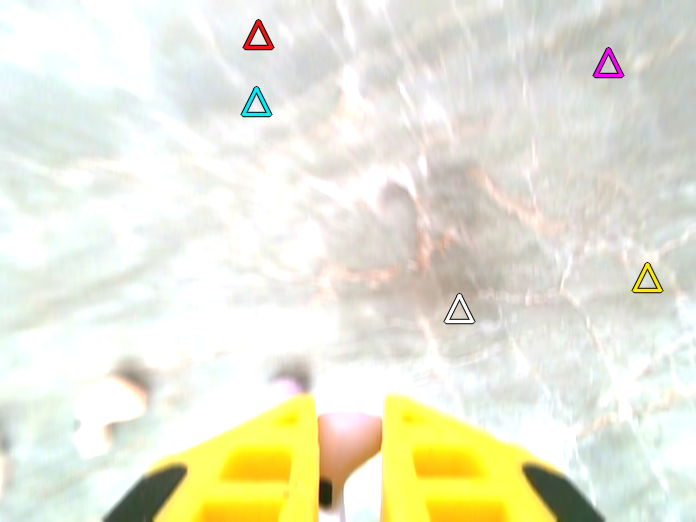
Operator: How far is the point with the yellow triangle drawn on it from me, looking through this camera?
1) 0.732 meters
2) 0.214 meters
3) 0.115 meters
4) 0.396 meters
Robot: 3) 0.115 meters
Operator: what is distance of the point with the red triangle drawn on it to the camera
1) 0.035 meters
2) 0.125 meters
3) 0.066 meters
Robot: 2) 0.125 meters
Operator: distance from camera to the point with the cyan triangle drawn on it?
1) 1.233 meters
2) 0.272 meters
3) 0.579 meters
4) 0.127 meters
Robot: 4) 0.127 meters
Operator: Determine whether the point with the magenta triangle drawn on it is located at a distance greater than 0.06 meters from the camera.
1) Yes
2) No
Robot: 1) Yes
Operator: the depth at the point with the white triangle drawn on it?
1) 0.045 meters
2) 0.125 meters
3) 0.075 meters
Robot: 2) 0.125 meters
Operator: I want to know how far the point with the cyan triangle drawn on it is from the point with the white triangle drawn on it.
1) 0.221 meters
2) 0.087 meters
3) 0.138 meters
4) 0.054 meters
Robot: 2) 0.087 meters
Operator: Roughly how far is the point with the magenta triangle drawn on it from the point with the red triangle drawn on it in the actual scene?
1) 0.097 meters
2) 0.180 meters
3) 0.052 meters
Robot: 1) 0.097 meters
